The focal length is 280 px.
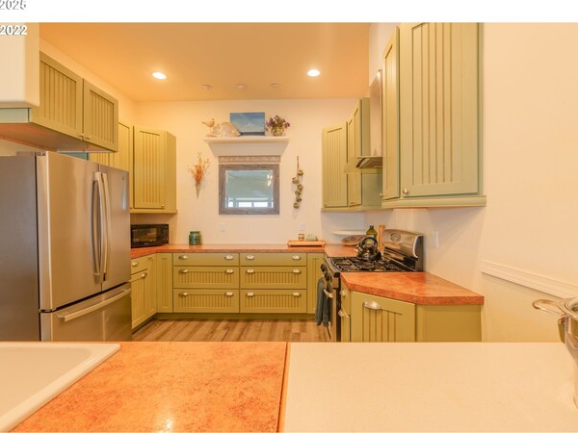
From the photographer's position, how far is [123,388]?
0.58 m

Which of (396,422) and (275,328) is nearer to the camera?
(396,422)

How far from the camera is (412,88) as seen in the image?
1562 millimetres

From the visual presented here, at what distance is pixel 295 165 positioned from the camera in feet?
12.6

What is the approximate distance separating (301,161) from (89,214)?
8.39 ft

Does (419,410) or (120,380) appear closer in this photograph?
(419,410)

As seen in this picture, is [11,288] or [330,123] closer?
[11,288]

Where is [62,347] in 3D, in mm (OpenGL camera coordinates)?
(-593, -344, -750)

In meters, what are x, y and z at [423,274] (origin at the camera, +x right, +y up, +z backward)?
(0.88, -0.38, -1.85)

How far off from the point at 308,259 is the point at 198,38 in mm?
2433

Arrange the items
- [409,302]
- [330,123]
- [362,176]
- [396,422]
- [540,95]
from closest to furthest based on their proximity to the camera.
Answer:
[396,422]
[540,95]
[409,302]
[362,176]
[330,123]

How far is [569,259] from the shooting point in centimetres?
91

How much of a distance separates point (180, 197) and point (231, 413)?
3.73 metres

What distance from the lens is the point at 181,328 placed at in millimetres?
3116

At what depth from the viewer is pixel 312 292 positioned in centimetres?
322

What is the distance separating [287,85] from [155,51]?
1.44 m

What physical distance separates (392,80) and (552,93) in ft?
3.01

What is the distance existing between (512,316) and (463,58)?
1200mm

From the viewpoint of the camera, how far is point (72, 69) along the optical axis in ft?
9.50

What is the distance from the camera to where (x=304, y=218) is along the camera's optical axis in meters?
3.84

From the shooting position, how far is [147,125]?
155 inches

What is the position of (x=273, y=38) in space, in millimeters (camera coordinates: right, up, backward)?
(-142, 1607, -2572)

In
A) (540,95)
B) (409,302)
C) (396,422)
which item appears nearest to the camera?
(396,422)
